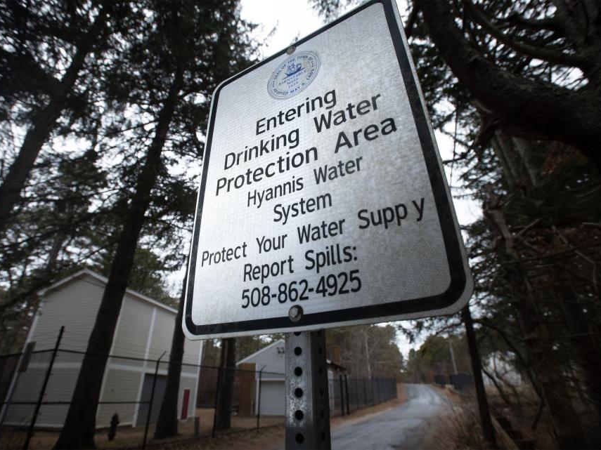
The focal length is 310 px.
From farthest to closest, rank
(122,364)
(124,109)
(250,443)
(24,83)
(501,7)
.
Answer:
1. (122,364)
2. (250,443)
3. (124,109)
4. (24,83)
5. (501,7)

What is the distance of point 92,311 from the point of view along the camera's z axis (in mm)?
15056

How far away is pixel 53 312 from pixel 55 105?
49.2 ft

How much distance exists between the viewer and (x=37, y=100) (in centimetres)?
466

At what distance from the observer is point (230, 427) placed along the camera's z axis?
540 inches

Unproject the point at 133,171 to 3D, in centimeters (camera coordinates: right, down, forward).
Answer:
(-401, -128, 728)

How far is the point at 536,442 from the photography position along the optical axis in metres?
5.75

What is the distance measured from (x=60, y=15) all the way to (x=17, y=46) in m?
0.76

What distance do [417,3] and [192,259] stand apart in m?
2.89

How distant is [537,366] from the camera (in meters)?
4.16

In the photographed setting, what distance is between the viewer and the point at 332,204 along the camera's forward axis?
0.90 m

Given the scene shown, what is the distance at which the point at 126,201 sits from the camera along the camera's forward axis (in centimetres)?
757

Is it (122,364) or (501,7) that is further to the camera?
(122,364)

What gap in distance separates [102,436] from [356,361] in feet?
108

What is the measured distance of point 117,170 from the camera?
7.19 m

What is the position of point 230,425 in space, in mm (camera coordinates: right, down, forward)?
(-3428, 9855, 15051)

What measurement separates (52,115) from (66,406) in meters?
13.2

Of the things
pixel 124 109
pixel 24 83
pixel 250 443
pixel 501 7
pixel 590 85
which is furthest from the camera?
pixel 250 443

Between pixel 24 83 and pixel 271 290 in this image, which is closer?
pixel 271 290

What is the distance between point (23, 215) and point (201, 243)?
313 inches

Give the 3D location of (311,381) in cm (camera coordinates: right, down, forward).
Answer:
(3, 38, 74)

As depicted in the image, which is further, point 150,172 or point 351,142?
point 150,172

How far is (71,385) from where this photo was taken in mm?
12886
